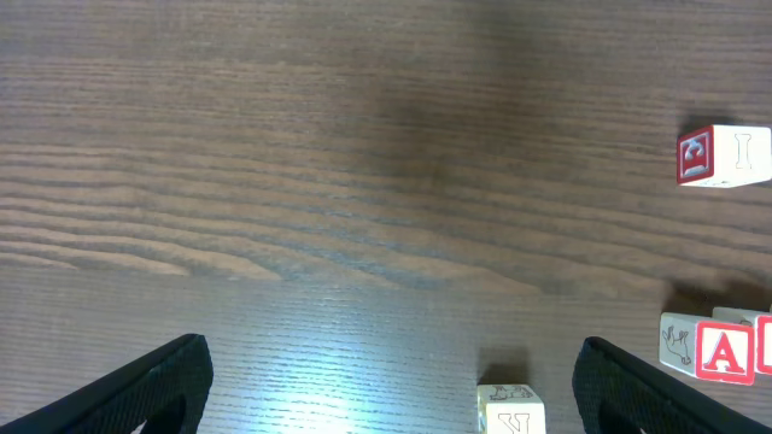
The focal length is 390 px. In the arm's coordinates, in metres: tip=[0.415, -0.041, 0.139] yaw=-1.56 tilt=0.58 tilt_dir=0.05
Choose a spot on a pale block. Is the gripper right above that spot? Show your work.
Pale block: pixel (510, 405)
Where the gripper would land: (393, 301)
Gap right in the picture ≈ 0.062 m
Gap up in the picture ≈ -0.051 m
Picture right, in the arm's axes = (cos(yaw), sin(yaw)) = (cos(-1.56), sin(-1.56)) = (0.011, -1.000)
Picture up, in the arm's axes = (-sin(yaw), cos(yaw)) = (1.000, 0.011)
Move = gap right * picture right + gap up * picture up = 0.062 * (0.011, -1.000) + (-0.051) * (1.000, 0.011) = (-0.050, -0.063) m
Goal = tip + move = (0.415, -0.041) + (-0.050, -0.063) = (0.365, -0.104) m
Length of the move = sqrt((-0.050)^2 + (-0.063)^2) = 0.080 m
Lined up (within 0.02 m)? 0.080 >= 0.02, so no
